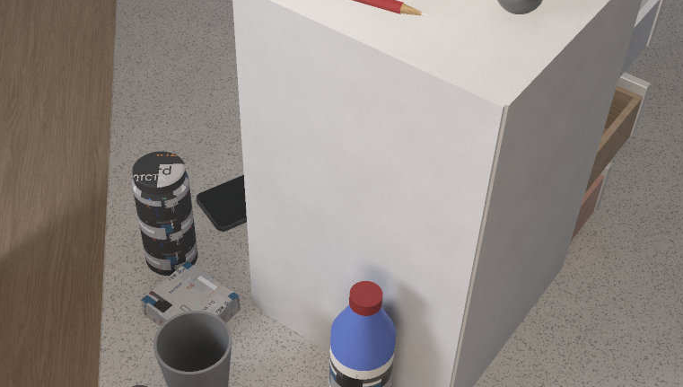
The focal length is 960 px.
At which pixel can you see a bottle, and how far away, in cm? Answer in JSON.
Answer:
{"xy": [361, 355], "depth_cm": 87.5}

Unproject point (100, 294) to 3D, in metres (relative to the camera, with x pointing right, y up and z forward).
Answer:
(-0.496, -0.206, 1.967)

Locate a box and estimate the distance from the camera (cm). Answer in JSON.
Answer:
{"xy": [189, 296], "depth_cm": 105.3}

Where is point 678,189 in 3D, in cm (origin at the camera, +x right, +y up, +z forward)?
(43.4, 0.5, 123.1)

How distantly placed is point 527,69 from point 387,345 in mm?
304

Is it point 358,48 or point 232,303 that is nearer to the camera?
point 358,48

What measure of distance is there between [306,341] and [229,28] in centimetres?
59.1

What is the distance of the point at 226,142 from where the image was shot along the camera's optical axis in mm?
1271

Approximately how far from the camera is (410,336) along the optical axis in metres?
0.92

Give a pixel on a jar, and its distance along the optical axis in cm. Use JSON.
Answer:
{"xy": [164, 211], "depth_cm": 102.5}

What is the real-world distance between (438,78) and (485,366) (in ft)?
1.39

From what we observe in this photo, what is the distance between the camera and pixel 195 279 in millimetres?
1070

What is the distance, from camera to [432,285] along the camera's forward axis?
33.61 inches

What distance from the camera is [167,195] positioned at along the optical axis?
101.5cm

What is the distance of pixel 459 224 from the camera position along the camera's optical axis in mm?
781

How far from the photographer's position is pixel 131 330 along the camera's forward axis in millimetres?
1052

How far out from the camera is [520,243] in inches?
35.36

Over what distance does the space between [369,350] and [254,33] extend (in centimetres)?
30.3

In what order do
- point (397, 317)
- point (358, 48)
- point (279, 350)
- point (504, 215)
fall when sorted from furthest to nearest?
point (279, 350) > point (397, 317) > point (504, 215) > point (358, 48)

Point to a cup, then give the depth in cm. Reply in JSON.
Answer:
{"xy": [194, 353], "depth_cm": 97.6}
